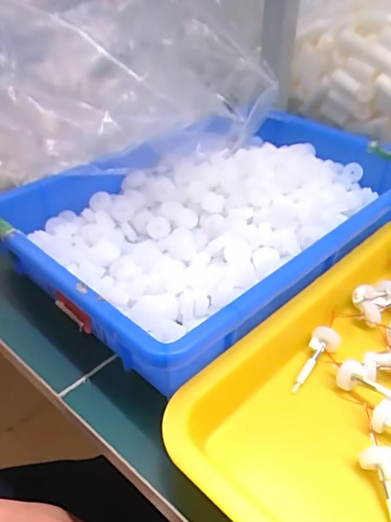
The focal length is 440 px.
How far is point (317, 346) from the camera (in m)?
0.308
